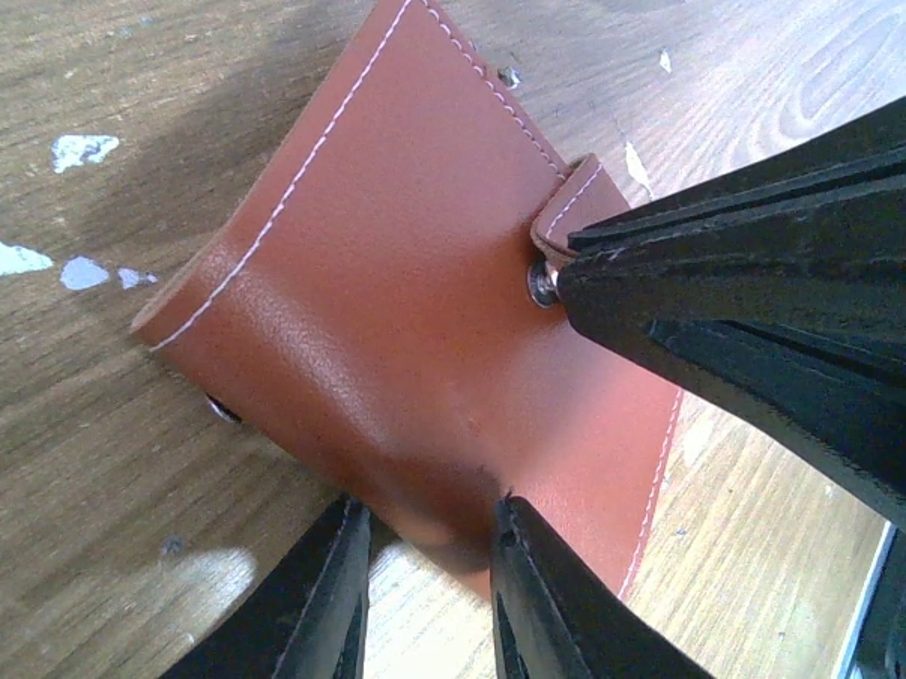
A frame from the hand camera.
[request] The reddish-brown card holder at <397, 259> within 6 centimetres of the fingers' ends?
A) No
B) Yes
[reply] B
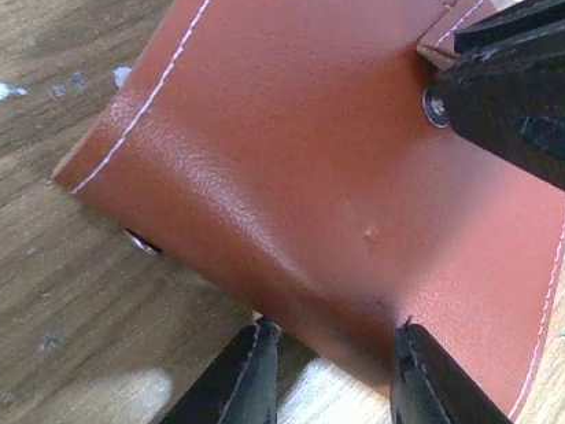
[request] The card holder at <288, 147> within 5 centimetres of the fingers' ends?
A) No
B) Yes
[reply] B
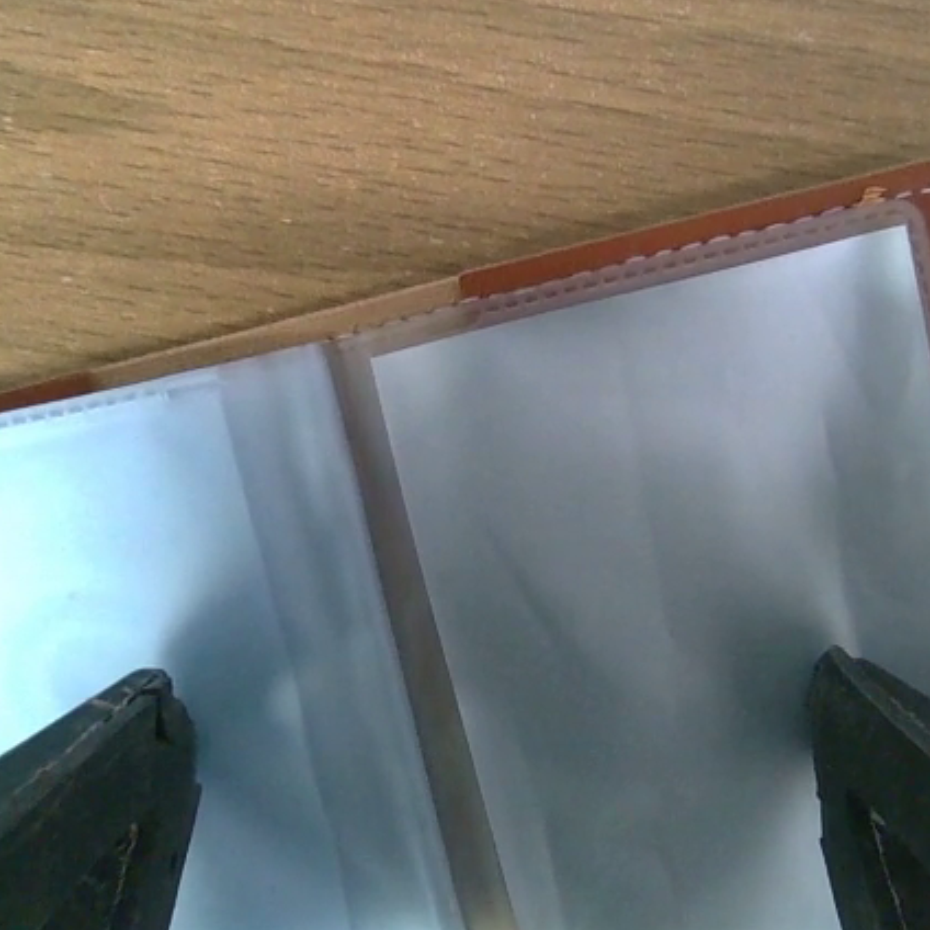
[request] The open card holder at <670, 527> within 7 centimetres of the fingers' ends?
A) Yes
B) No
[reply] A
